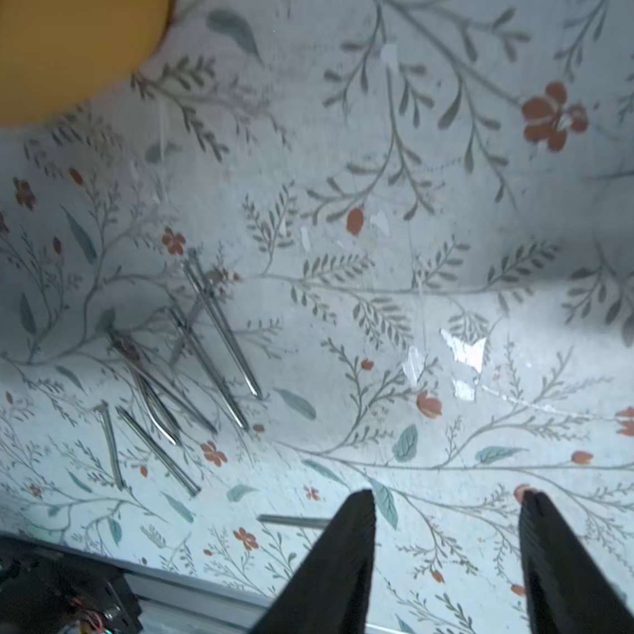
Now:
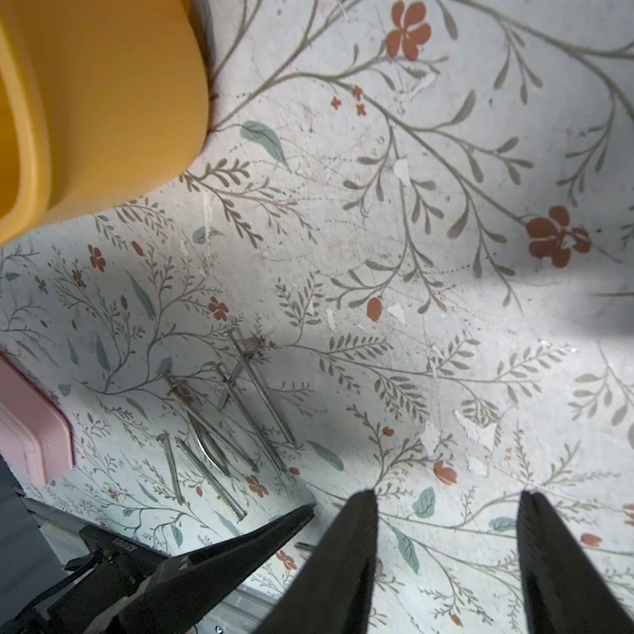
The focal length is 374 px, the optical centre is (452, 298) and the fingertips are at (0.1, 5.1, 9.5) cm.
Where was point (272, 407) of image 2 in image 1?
[234, 353]
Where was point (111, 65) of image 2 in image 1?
out of view
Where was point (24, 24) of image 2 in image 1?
out of view
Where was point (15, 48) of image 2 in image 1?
out of view
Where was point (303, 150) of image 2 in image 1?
[278, 39]
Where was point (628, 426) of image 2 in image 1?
[621, 323]
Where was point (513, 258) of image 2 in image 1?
[507, 146]
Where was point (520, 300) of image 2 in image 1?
[513, 193]
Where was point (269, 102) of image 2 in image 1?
out of view
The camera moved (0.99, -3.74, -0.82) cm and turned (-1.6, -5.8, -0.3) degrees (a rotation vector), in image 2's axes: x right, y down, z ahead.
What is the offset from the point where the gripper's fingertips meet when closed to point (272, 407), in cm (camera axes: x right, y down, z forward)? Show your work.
In image 1: (234, 353)
Lens distortion: small
Corrected for the turn = (234, 353) rotated by (1.6, 5.8, 0.3) degrees = (282, 339)
Disparity in y = 339 - 407 = -68 px
Pixels from centre = 339 - 298 = 41 px
Depth = (focal length * move down - pixels from centre * move ahead) / disparity = (374 * (-3.74) - 41 * (-0.82)) / (-68) = (-1398.76 - (-33.62)) / (-68) = -1365.14 / (-68) = 20.1 cm
Right of the camera: about -9.7 cm
Down from the camera: about 5.5 cm
Offset = (right, down, depth) - fingertips = (-9.7, 5.5, 20.1) - (0.1, 5.1, 9.5) = (-9.8, 0.4, 10.6) cm
Would the fingertips close on that exact spot? no
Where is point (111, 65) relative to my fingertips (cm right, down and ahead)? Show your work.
In image 1: out of view, so can't triangulate
Estimated depth: about 11.7 cm
Right of the camera: about -10.7 cm
Down from the camera: about -6.8 cm
Offset = (right, down, depth) - fingertips = (-10.7, -6.8, 11.7) - (0.1, 5.1, 9.5) = (-10.8, -11.9, 2.2) cm
Would the fingertips close on that exact spot? no
